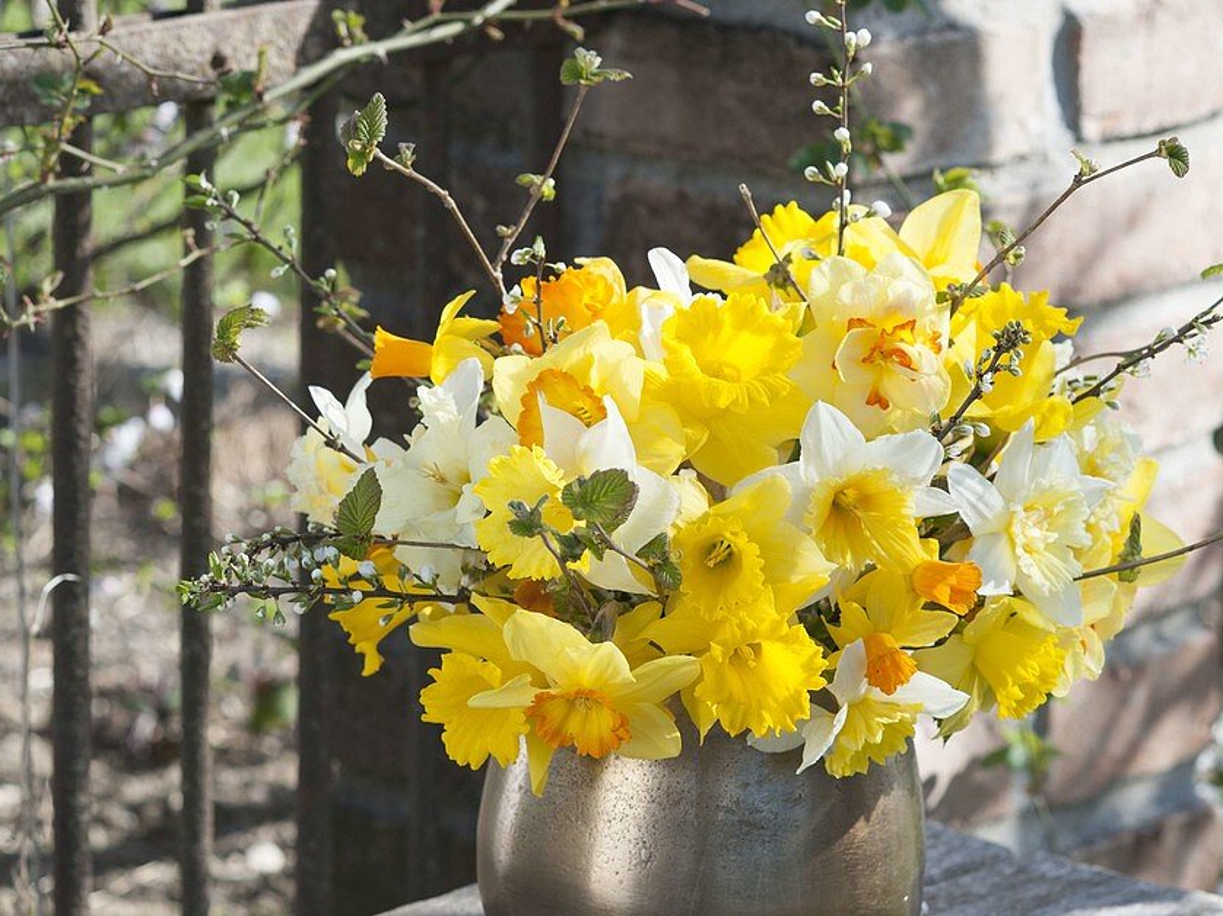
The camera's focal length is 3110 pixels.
What depth does the camera see the round metal vase near [702, 880] at? Answer in metres. A rough figure will do. -> 1.3 m
what depth is pixel [1158, 250] at
Answer in metres. A rough figure will do. -> 1.8 m
Work out how far pixel [1166, 407] is from the camera's viewpoint. Answer in metres. A rough figure will do. -> 1.8 m
pixel [810, 117] vs pixel [527, 890], which is further away -> pixel [810, 117]
